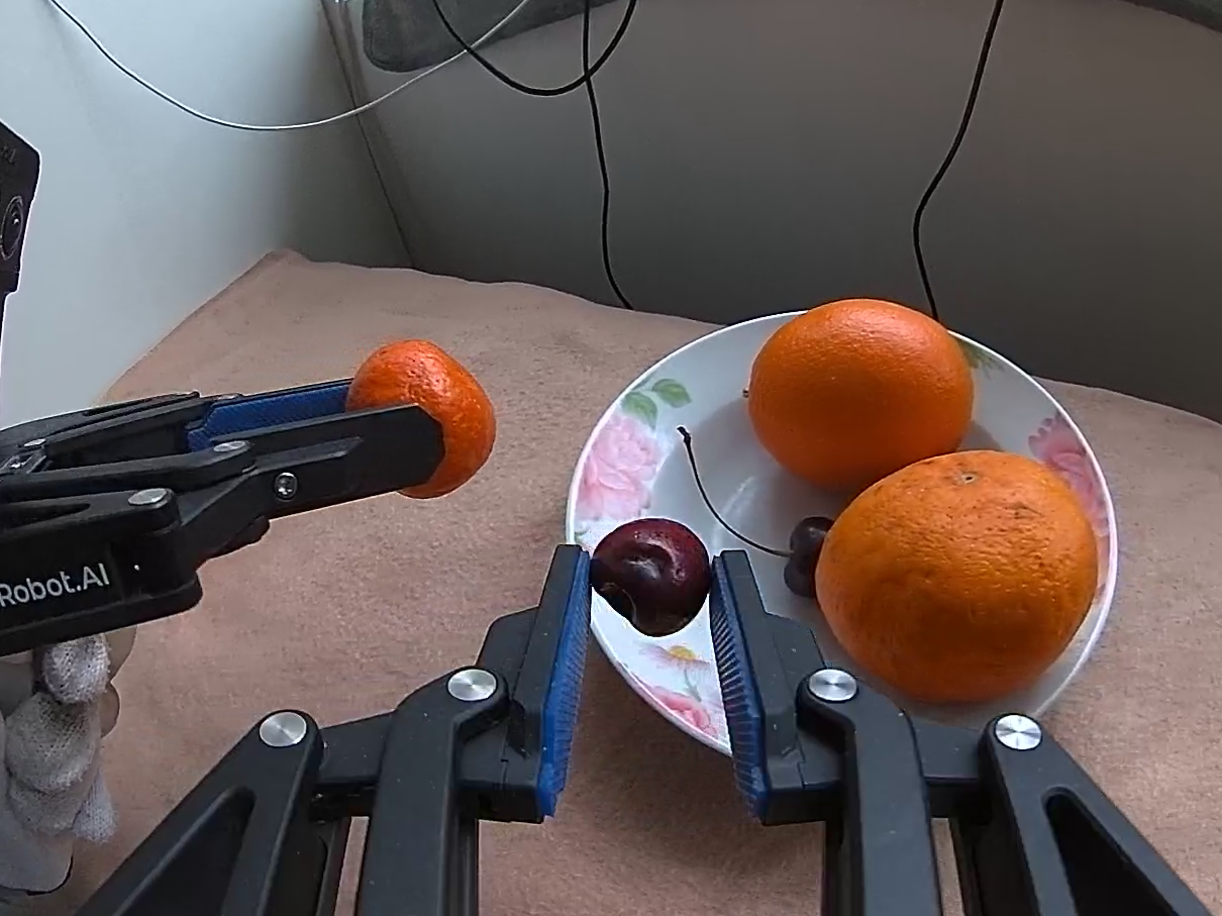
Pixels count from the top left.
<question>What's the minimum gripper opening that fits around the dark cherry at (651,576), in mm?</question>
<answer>~23 mm</answer>
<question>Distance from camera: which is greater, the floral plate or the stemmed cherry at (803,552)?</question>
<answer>the floral plate</answer>
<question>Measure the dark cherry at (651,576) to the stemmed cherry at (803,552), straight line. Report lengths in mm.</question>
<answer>~82 mm</answer>
